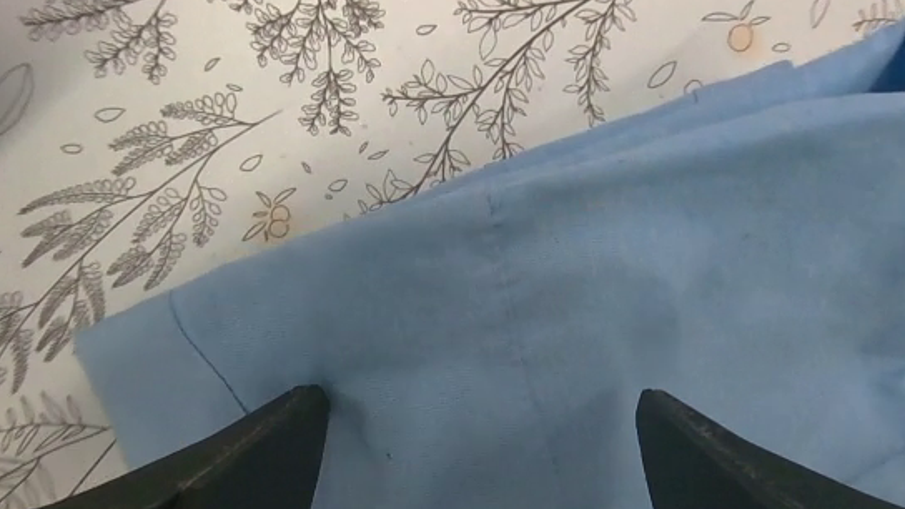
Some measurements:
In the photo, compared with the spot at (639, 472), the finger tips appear higher.
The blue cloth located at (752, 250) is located 3.6 inches from the end effector's fingertips.
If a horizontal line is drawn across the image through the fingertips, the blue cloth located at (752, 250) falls above it.
